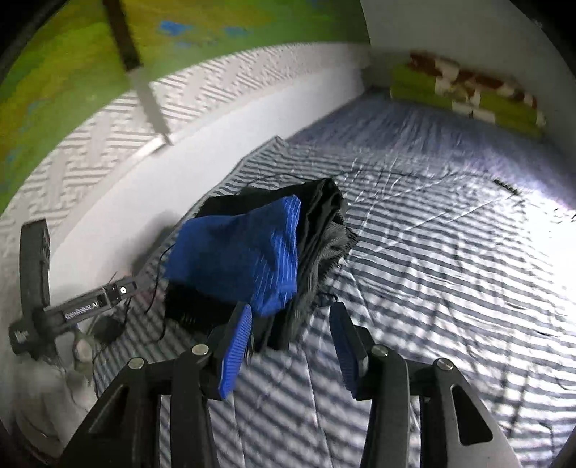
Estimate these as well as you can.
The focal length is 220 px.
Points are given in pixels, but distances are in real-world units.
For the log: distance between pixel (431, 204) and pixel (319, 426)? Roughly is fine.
About 0.41 m.
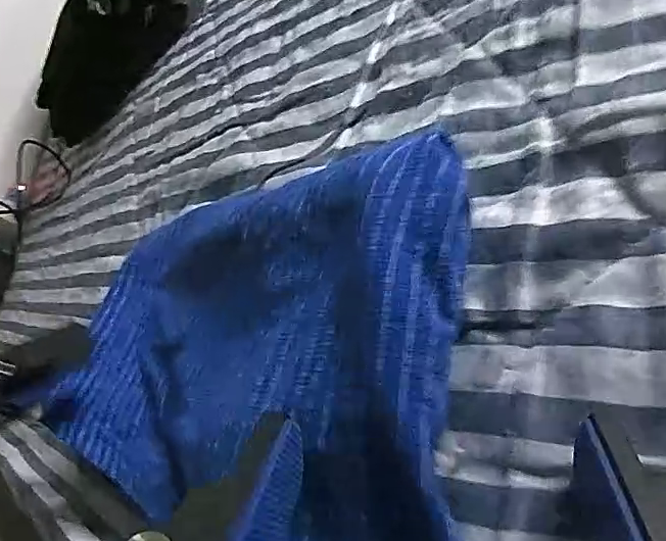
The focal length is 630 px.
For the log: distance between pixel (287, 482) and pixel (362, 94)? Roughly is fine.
About 0.17 m.
